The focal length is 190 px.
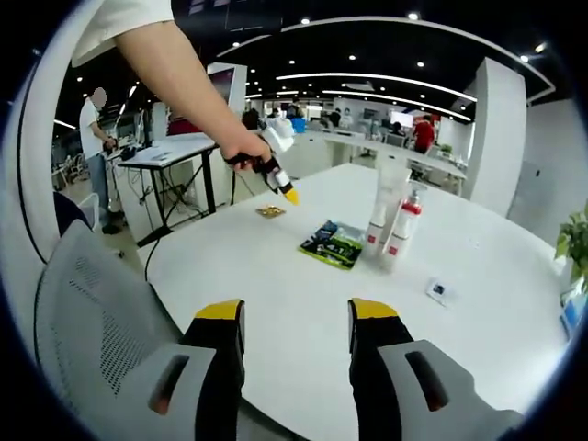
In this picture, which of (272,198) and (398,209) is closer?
(398,209)

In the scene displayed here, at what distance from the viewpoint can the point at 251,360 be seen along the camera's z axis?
18.5 centimetres

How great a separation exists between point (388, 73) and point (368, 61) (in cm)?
72.8

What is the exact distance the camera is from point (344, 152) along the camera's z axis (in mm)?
3260

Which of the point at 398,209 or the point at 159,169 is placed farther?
the point at 159,169

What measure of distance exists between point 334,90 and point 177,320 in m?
6.21

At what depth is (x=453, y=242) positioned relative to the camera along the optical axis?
43.7 cm

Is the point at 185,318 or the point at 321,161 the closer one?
the point at 185,318

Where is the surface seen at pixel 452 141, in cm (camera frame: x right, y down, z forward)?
(449.3, -216.4, 391.1)

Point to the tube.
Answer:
(384, 207)

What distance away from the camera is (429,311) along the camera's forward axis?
24.4 centimetres

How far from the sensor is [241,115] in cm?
343.3

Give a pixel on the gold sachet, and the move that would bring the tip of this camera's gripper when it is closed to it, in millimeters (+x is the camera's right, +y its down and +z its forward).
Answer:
[270, 212], offset (-79, -68, 389)

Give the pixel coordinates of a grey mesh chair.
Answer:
(92, 322)

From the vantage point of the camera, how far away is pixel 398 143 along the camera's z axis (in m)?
3.41

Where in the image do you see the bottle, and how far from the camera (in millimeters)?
[404, 225], 287 millimeters

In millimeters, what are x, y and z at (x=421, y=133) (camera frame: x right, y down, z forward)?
(2497, -1668, 3026)

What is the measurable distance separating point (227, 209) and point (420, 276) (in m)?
0.51

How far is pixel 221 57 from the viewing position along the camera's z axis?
3.19 meters

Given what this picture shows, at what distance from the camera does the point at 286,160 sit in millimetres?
3108

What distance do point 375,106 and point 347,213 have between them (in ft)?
18.73
